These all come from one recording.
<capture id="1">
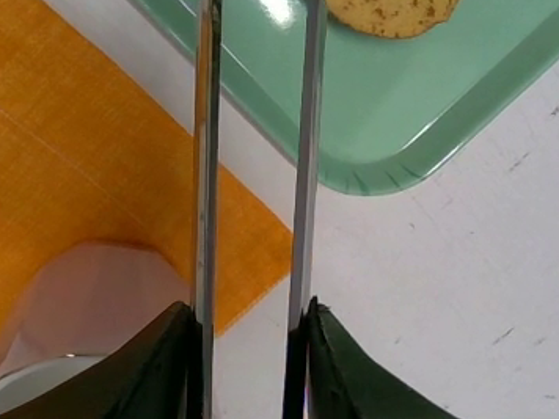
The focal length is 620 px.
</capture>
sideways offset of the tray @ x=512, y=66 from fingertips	Right: 113 mm.
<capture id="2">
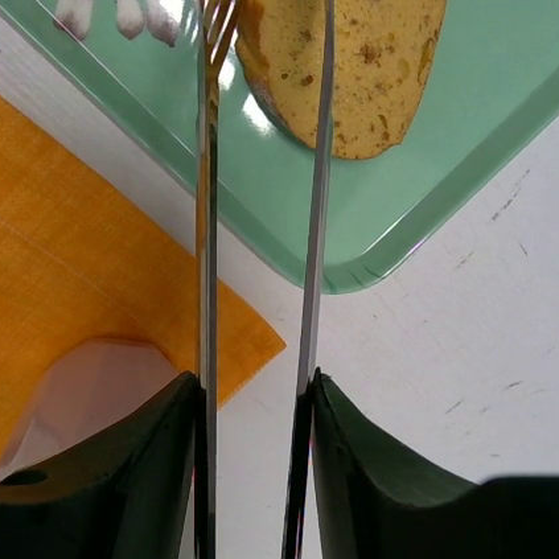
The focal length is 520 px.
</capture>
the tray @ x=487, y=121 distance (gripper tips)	204 mm.
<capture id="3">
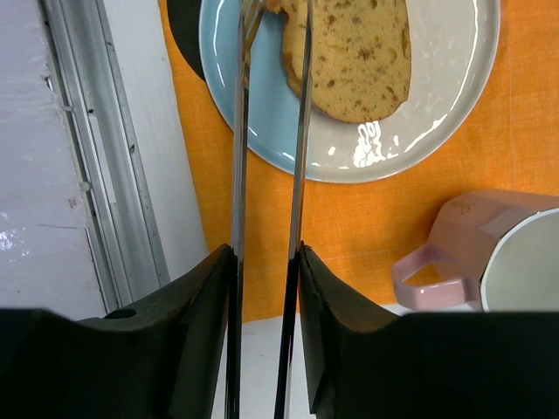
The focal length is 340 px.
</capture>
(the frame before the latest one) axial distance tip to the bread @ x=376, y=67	141 mm.
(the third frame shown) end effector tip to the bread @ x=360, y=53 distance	154 mm.
